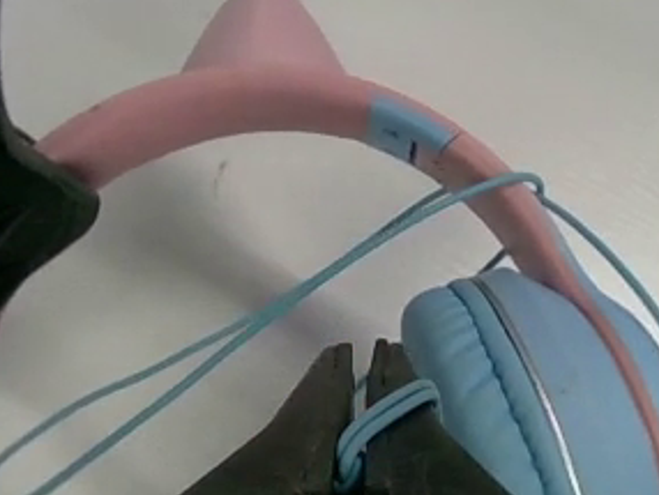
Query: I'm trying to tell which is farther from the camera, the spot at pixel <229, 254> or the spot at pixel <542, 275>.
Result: spot at pixel <229, 254>
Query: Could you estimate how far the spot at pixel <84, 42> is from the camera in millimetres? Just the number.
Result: 361
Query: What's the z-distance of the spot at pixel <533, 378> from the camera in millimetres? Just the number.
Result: 193
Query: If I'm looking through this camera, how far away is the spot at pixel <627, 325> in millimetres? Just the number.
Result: 213
